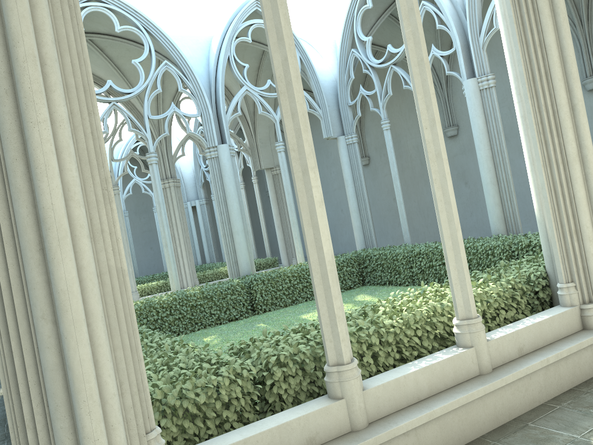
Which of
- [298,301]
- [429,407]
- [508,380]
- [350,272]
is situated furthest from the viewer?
[350,272]

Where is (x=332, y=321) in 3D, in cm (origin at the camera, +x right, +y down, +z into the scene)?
(25, 68, 353)

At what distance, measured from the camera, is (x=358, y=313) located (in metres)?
4.85

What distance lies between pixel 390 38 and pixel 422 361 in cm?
1448

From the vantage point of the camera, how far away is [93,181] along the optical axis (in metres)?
2.84

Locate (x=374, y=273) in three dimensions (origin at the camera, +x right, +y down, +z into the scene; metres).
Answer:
(1.90, 1.24, 12.41)

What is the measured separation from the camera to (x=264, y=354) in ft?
12.6

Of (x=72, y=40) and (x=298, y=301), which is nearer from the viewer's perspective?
(x=72, y=40)

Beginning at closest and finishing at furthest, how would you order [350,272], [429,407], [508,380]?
1. [429,407]
2. [508,380]
3. [350,272]

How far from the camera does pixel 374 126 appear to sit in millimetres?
19655

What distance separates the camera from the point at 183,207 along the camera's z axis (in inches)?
652

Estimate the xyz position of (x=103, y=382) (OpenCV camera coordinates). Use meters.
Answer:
(-0.99, 0.82, 2.63)

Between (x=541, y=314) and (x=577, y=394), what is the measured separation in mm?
744

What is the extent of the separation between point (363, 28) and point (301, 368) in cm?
1192

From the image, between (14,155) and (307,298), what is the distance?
9.92m

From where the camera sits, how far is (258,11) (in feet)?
43.7

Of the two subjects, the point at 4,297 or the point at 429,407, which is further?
the point at 429,407

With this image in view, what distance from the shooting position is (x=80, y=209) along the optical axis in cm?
268

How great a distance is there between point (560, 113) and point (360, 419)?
11.2ft

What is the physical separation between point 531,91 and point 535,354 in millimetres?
2437

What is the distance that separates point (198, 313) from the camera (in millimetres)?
10751

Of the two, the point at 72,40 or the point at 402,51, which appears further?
the point at 402,51

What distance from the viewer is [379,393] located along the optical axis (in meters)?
3.62
